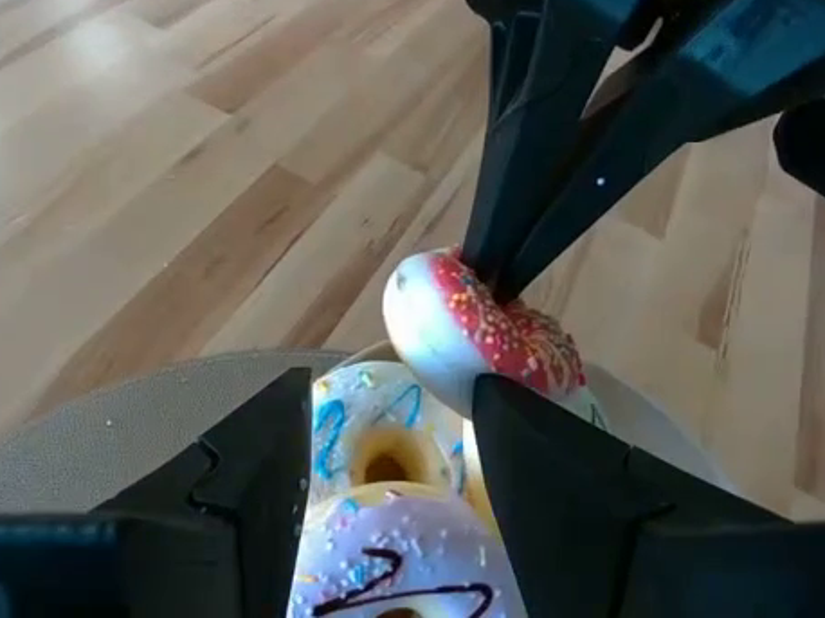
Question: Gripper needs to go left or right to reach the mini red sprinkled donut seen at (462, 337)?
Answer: Right, as far as I can tell.

